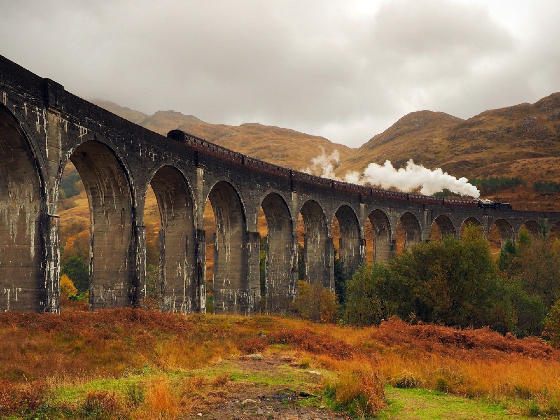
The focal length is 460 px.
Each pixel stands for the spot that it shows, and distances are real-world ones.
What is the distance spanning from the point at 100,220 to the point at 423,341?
44.4 ft

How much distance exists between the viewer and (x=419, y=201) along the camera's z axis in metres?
45.2

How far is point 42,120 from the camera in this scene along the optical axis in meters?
15.4

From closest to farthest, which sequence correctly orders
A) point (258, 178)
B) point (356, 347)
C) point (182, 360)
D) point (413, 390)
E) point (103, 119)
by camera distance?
1. point (413, 390)
2. point (182, 360)
3. point (356, 347)
4. point (103, 119)
5. point (258, 178)

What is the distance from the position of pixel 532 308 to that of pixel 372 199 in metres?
16.8

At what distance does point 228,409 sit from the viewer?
727 cm

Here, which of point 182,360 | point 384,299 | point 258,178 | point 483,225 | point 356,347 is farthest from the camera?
point 483,225

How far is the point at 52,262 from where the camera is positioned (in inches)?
593

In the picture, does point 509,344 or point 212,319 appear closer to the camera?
point 509,344

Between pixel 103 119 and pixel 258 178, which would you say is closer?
pixel 103 119

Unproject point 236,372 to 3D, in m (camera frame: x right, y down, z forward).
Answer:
(-0.87, 3.30, 9.51)

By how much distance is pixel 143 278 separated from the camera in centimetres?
1955

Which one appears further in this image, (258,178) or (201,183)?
(258,178)

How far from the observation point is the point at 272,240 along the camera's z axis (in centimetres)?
3118

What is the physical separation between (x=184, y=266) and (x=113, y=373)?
513 inches

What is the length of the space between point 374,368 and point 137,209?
42.0 feet

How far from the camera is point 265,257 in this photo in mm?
31520

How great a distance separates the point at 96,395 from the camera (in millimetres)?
6931

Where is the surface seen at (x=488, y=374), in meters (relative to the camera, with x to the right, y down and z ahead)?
(4.71, 3.71, 10.23)

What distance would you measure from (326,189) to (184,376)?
2650 centimetres

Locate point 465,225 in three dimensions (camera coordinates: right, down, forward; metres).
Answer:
(22.74, 1.92, 55.63)

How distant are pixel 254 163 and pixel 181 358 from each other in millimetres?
20082

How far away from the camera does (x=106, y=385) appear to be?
8.45m
